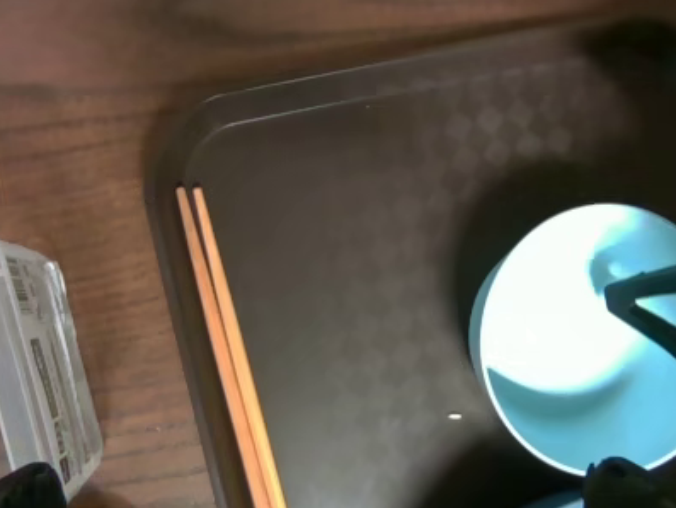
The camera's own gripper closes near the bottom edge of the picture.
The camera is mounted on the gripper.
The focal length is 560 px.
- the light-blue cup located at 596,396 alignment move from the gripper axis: Right 14 centimeters, down 10 centimeters
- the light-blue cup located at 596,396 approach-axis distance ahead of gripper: 16 centimeters
